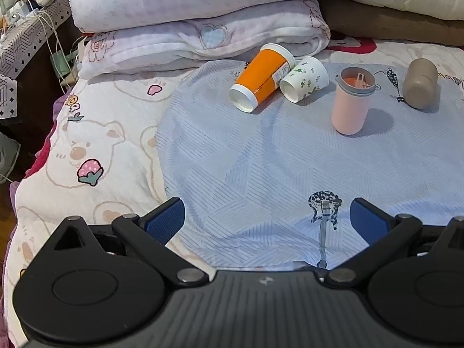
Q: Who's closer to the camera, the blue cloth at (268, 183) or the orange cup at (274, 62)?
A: blue cloth
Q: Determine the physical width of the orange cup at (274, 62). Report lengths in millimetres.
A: 70
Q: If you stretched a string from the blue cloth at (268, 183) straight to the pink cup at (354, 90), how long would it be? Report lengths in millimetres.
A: 193
